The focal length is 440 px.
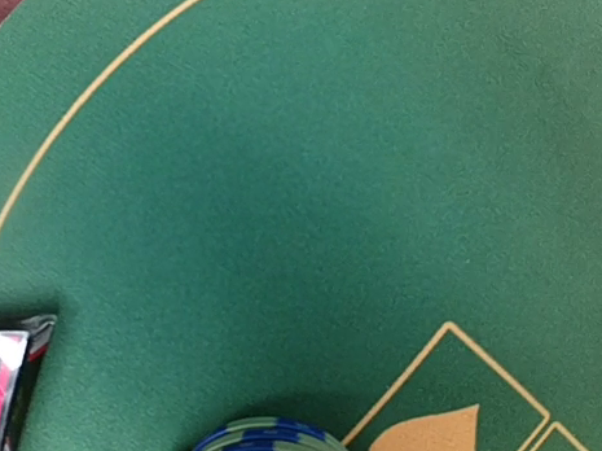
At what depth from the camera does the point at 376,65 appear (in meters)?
0.093

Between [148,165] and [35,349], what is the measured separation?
48mm

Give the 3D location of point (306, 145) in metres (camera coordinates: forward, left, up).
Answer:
(0.091, -0.001, 0.017)

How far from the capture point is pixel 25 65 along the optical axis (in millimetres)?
88

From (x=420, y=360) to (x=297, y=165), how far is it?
0.165ft

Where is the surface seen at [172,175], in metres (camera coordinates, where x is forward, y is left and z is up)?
(0.089, 0.027, 0.011)

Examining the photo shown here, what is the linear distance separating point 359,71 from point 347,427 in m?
0.078

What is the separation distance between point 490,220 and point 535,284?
0.064 feet

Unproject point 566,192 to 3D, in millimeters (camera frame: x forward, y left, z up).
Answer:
(95, -65, 9)

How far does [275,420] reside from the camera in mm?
84

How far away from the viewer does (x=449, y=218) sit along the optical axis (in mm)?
93

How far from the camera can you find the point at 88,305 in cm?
8.8

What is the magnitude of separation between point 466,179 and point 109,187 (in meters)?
0.078

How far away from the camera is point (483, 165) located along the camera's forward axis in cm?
9.4

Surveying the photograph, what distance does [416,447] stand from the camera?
0.092 meters

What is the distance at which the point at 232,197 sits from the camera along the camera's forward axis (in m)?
0.090

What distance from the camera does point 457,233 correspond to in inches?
3.66
